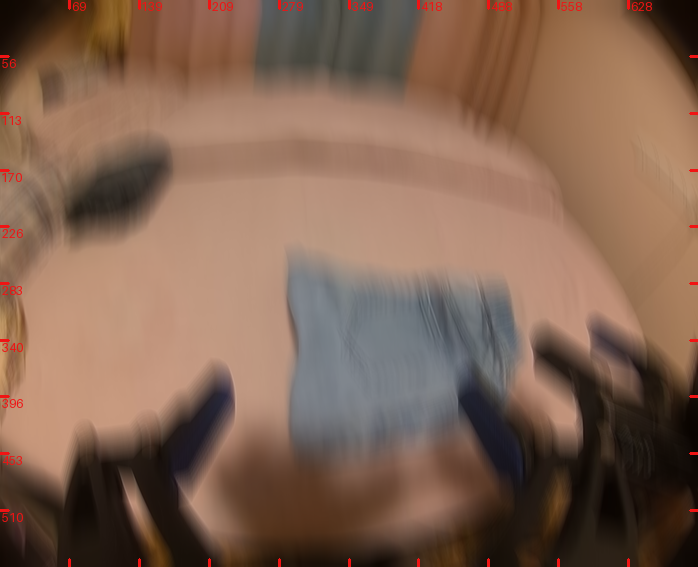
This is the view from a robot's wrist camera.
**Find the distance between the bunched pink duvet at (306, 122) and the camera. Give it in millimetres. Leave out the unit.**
543

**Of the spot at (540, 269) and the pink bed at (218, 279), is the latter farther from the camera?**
no

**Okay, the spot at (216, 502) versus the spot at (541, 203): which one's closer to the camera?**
spot at (216, 502)

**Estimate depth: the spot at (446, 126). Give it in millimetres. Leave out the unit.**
774

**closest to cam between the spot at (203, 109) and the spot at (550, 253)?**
spot at (550, 253)

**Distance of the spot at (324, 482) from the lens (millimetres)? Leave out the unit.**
187

